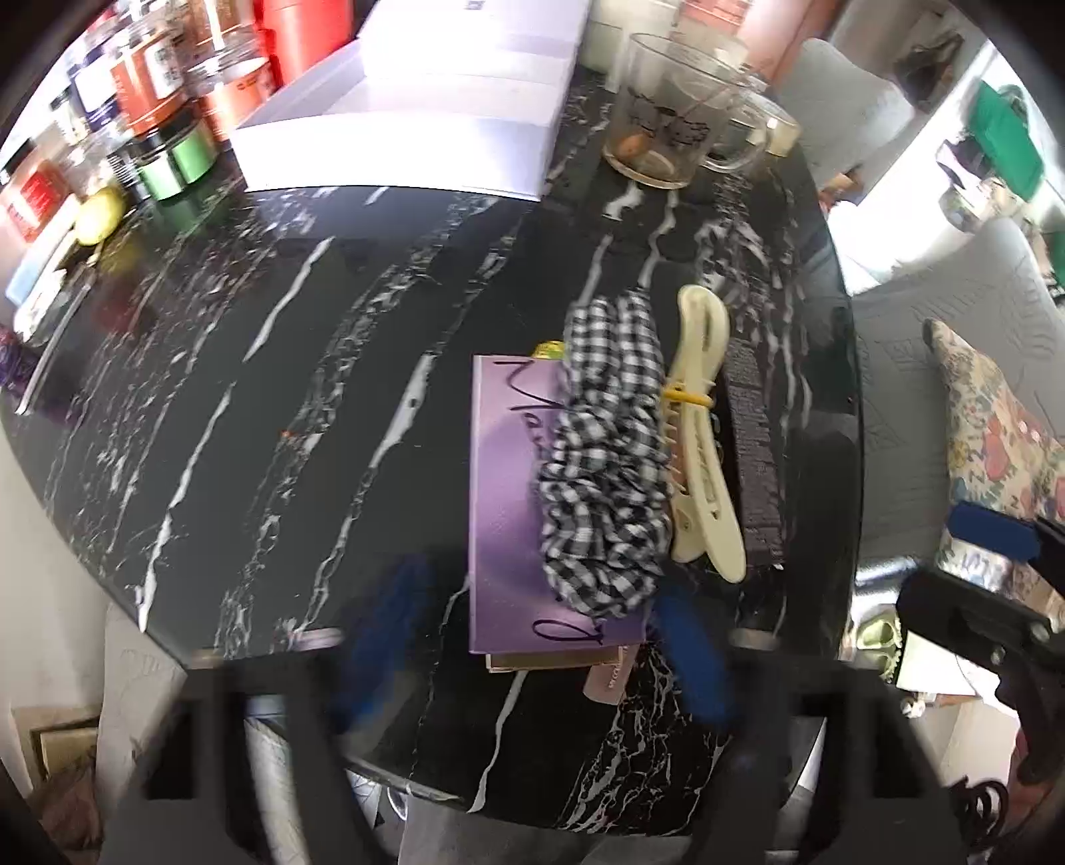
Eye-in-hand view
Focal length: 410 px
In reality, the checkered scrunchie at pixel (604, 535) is 1 inch wide.
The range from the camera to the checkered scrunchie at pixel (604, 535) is 4 inches.
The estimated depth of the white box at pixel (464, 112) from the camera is 7 inches.
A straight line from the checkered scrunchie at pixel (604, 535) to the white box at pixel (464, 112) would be 9 inches long.
